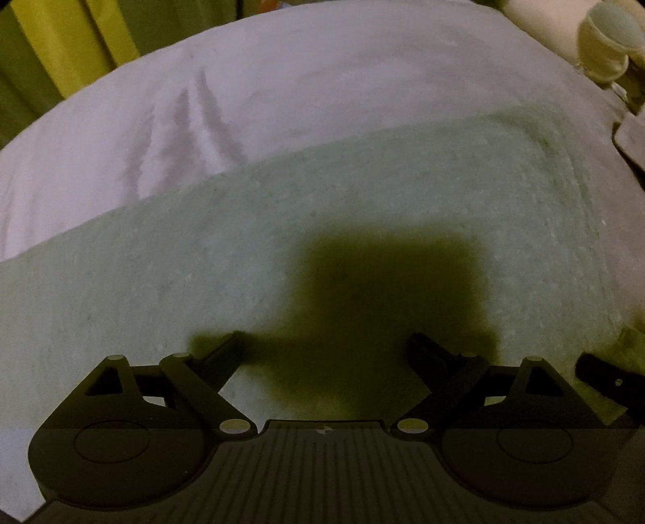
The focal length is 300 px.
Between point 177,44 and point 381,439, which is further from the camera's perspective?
point 177,44

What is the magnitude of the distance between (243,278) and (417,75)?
240 millimetres

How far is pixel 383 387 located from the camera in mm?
139

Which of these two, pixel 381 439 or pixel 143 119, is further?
pixel 143 119

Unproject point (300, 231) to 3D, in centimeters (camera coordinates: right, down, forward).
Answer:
(-1.3, -2.0, 16.5)

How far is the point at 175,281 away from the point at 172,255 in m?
0.016

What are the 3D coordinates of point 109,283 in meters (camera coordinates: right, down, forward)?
(-0.135, 0.010, 0.155)

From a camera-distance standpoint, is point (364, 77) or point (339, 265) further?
point (364, 77)

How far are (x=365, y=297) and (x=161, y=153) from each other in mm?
191

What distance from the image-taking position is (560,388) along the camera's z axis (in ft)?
0.208

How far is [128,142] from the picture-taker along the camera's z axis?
0.697 ft

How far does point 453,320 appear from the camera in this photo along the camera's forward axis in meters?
0.149

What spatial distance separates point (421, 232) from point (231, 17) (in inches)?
43.03

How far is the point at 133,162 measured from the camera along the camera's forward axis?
201 mm

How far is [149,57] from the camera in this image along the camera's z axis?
10.28 inches

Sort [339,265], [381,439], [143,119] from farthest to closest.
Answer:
[143,119], [339,265], [381,439]

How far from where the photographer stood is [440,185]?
6.88 inches

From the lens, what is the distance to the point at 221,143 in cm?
20.4

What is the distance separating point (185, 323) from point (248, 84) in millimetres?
212

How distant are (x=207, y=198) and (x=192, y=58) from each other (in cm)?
21.9

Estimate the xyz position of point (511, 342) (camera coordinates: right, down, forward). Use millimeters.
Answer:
(107, 43, 145)

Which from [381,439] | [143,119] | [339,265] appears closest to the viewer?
[381,439]

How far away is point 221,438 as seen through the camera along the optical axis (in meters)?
0.057
